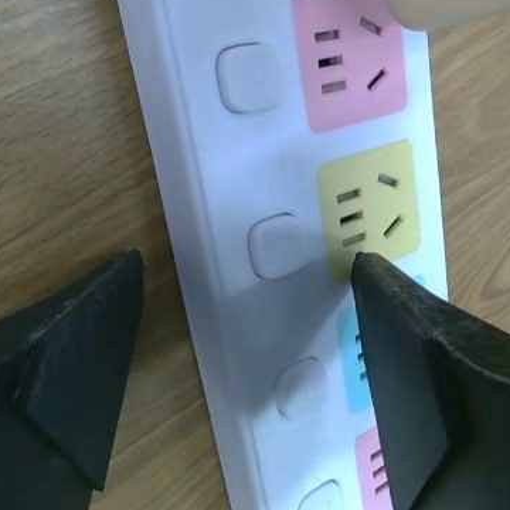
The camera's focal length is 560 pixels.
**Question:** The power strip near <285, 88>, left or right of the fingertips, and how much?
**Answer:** 1.0 centimetres to the right

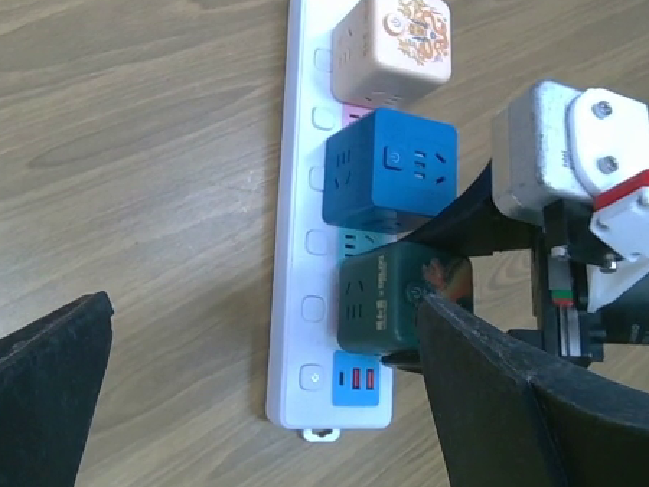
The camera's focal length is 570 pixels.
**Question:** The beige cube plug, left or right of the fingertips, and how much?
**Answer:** 6.9 centimetres to the right

